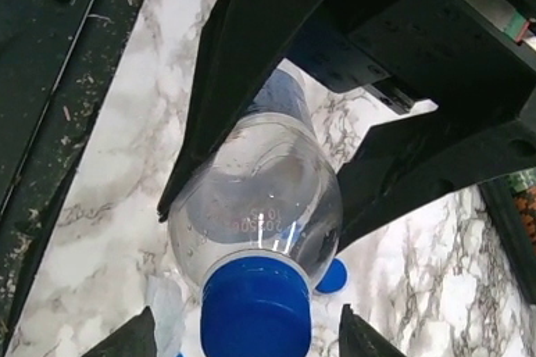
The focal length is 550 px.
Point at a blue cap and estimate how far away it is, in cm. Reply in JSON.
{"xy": [254, 311], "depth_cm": 13.8}
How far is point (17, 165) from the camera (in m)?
0.384
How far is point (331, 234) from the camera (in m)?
0.183
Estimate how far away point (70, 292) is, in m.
0.381
